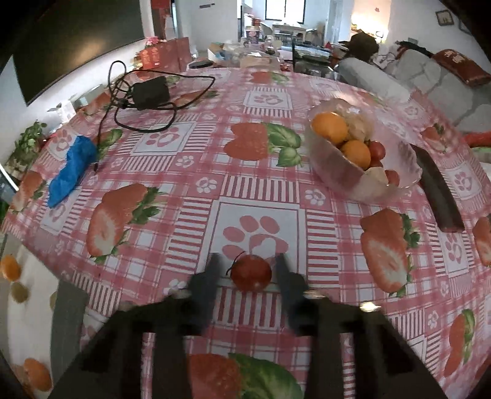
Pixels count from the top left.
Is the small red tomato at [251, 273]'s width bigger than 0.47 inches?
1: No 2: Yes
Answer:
2
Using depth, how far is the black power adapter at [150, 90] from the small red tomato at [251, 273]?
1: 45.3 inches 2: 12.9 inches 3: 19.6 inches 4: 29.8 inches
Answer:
2
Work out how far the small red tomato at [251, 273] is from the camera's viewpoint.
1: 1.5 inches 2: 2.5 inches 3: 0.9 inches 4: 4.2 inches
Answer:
4
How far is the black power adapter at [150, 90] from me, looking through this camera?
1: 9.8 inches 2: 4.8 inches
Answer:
1
